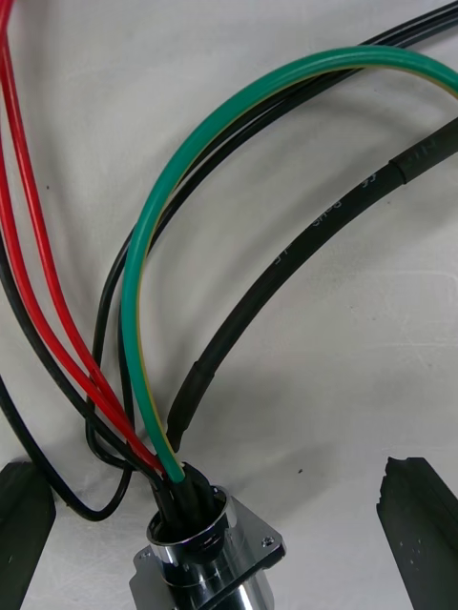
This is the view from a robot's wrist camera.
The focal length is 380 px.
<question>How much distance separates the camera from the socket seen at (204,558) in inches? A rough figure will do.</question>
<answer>3</answer>
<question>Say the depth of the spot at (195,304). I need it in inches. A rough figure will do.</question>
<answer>3</answer>
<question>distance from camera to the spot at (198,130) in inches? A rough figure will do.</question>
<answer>3</answer>
